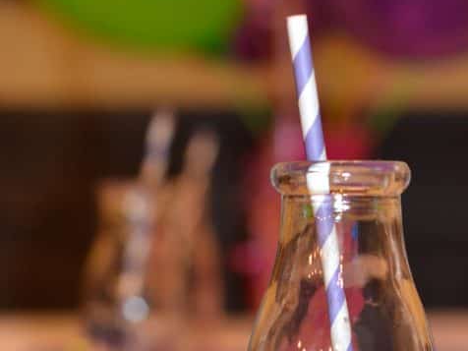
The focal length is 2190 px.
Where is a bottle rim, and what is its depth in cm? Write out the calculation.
Position in the image: (343, 177)
Opposite edges: (271, 177), (411, 177)
Apparent size = 411 - 271 = 140 px
True size: about 4.3 cm
Distance = focal length * true size / apparent size = 2190 * 4.3 / 140 = 67.3 cm
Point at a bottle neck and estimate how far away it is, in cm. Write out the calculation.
Position in the image: (352, 236)
Opposite edges: (280, 239), (404, 241)
Apparent size = sqrt((404 - 280)^2 + (241 - 239)^2) = 124 px
True size: about 3.9 cm
Distance = focal length * true size / apparent size = 2190 * 3.9 / 124 = 68.9 cm
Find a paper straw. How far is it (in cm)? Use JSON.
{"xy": [335, 302], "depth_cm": 67.3}
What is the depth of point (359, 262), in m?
0.683
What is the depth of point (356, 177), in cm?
66.6
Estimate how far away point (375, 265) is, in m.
0.684
